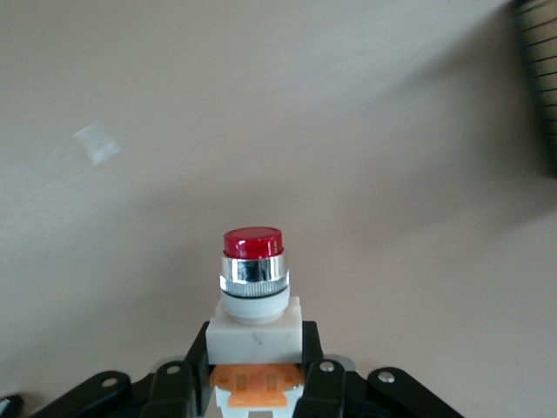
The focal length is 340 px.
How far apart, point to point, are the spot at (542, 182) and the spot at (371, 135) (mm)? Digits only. 164
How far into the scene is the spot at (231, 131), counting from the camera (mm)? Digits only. 277
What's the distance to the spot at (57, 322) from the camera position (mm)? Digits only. 307
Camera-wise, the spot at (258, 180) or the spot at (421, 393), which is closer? spot at (421, 393)
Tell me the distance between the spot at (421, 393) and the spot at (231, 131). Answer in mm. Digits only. 230
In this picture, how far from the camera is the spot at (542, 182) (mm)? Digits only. 299
